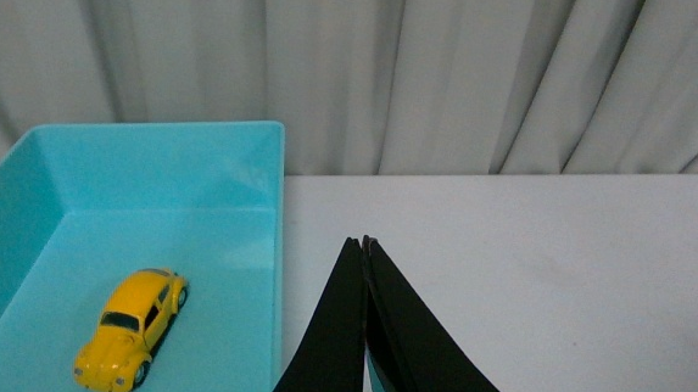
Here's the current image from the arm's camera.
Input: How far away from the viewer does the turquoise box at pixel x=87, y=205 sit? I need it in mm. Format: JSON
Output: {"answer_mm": 502}
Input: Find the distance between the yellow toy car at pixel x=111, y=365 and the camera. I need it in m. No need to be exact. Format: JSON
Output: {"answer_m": 0.33}
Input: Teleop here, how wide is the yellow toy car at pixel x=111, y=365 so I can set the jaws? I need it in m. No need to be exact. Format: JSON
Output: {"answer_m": 0.05}
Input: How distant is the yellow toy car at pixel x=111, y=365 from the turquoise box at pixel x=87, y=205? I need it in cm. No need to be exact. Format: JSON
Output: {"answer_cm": 22}
